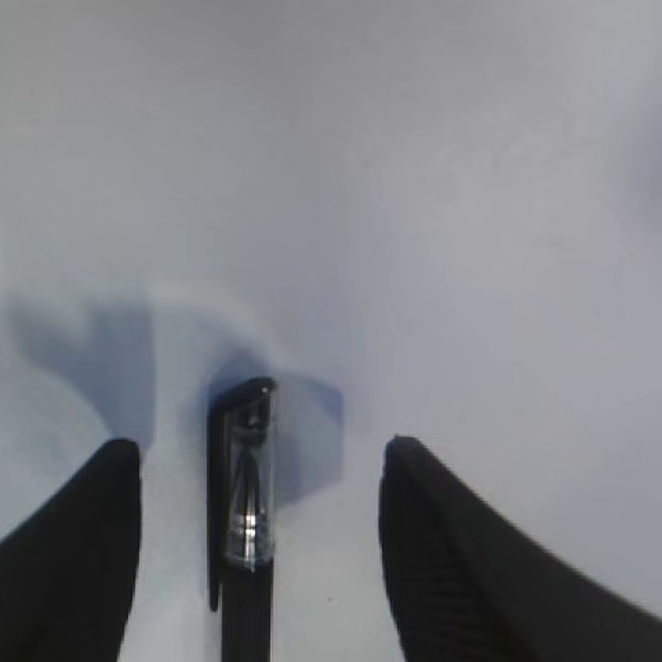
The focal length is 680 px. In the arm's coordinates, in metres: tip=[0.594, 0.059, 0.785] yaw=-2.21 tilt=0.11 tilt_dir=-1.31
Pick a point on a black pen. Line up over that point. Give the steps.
Black pen: at (243, 413)
Where the gripper would land: (259, 476)
Error right in the picture ≈ -0.003 m
Error up in the picture ≈ 0.013 m
Picture right, in the arm's axes = (cos(yaw), sin(yaw)) = (cos(-2.21), sin(-2.21)) = (-0.597, -0.803)
Picture up, in the arm's axes = (-sin(yaw), cos(yaw)) = (0.803, -0.597)
Move = error right · picture right + error up · picture up = -0.003 · (-0.597, -0.803) + 0.013 · (0.803, -0.597) = (0.012, -0.005) m
New position = tip + move = (0.594, 0.059) + (0.012, -0.005) = (0.606, 0.054) m
Length of the move = √(0.012² + (-0.005)²) = 0.013 m
Already lined up (within 0.02 m)? 0.013 < 0.02, so yes
